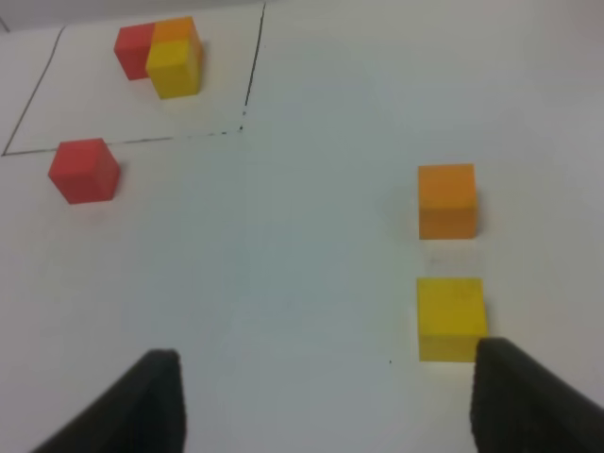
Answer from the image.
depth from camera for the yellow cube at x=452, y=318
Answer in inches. The camera is 13.9 in from the yellow cube at x=452, y=318.
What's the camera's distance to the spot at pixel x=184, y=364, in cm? The spot at pixel x=184, y=364 sits about 40.2 cm away.
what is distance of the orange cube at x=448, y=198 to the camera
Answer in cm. I'd say 40.8 cm.
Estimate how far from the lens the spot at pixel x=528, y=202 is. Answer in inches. Depth: 17.7 in.
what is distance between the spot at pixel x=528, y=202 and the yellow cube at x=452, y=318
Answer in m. Straight line: 0.148 m.
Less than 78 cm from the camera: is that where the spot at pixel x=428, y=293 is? Yes.
